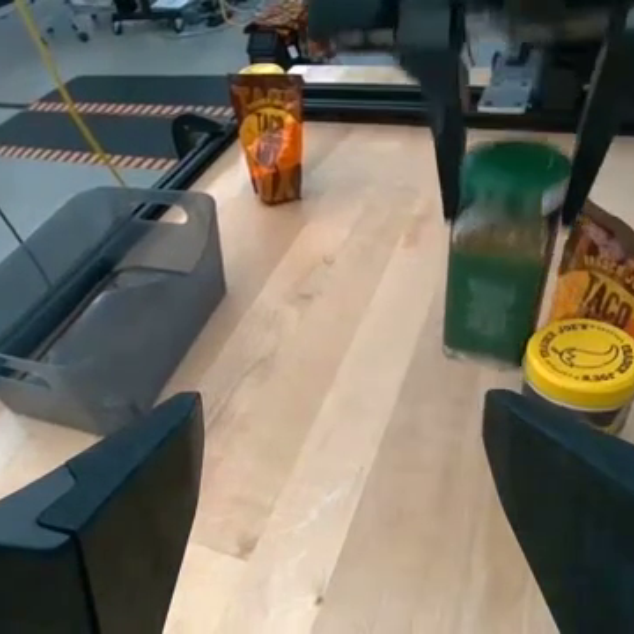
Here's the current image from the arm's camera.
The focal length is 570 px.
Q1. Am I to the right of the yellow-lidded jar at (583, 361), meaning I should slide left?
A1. no

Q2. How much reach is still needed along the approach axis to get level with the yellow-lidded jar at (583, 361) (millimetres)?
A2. About 132 mm.

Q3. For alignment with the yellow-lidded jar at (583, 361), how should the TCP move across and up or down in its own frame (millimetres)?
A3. 120 mm right, then 46 mm down.

